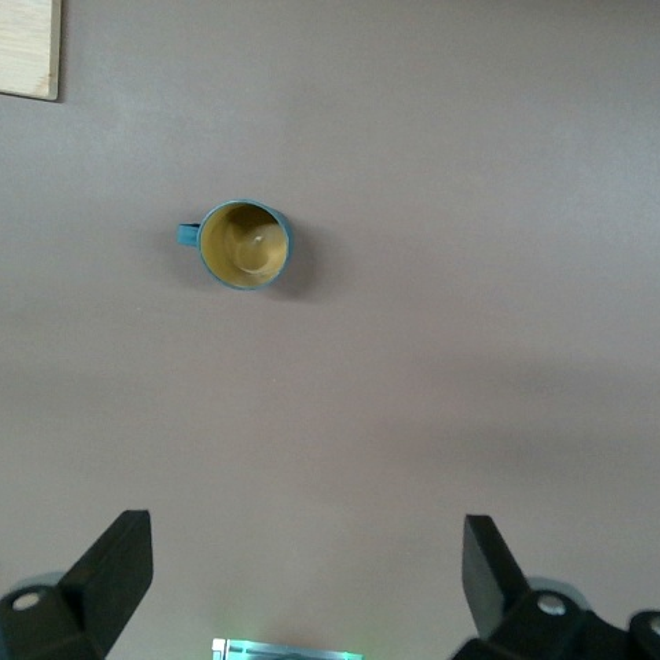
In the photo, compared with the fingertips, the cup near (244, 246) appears higher.
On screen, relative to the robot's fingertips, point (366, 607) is lower.
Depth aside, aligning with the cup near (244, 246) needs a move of 9.6 centimeters left and 10.3 centimeters up.
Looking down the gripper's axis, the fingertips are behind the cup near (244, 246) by 42.5 centimeters.
